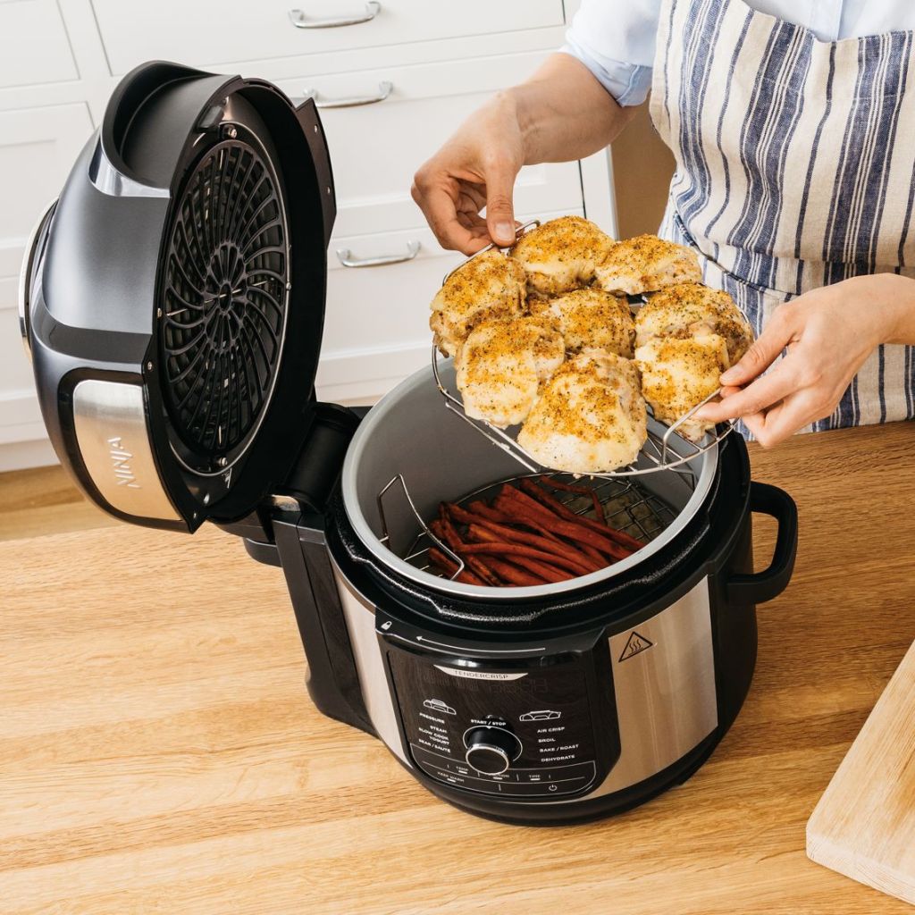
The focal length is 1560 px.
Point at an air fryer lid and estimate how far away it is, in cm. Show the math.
Location: (183, 297)
Edges: (154, 524), (208, 73)
Apparent size = √((208 − 154)² + (524 − 73)²) = 454 px
True size ≈ 29.4 cm
Depth = focal length × true size / apparent size = 1560 × 29.4 / 454 = 101.0 cm
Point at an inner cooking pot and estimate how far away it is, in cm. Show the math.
Location: (467, 465)
Edges: (344, 467), (698, 506)
Apparent size = √((698 − 344)² + (506 − 467)²) = 356 px
True size ≈ 28.1 cm
Depth = focal length × true size / apparent size = 1560 × 28.1 / 356 = 123.1 cm
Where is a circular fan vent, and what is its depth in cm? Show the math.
Location: (222, 300)
Edges: (212, 467), (236, 141)
Apparent size = √((236 − 212)² + (467 − 141)²) = 327 px
True size ≈ 22.7 cm
Depth = focal length × true size / apparent size = 1560 × 22.7 / 327 = 108.3 cm
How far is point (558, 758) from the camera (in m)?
1.053
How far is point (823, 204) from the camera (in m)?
1.409
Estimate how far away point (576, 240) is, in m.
1.199
